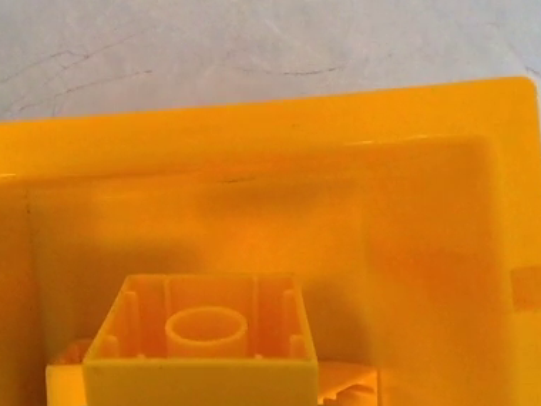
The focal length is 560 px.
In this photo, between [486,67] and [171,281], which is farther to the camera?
[486,67]

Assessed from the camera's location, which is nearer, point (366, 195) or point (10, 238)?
point (10, 238)

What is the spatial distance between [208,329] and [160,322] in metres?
0.014

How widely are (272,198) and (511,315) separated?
8.1 cm

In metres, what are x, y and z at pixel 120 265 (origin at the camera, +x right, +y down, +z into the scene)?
(-0.044, 0.018, 0.160)

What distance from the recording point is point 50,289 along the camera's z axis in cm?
15.7

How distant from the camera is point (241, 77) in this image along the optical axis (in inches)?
6.69

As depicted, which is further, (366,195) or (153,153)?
(366,195)

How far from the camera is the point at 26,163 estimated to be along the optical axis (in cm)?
8.7

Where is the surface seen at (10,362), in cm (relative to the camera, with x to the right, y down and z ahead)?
(-6.4, 3.9, 12.9)

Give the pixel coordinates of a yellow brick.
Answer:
(201, 355)

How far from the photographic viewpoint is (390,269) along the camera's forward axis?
5.83 inches

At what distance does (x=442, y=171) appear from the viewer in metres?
0.111

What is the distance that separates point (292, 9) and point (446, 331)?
10.4cm

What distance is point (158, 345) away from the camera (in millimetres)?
97

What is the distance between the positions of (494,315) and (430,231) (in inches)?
1.03

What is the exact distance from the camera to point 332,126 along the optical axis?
94 mm

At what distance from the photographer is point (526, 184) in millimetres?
97
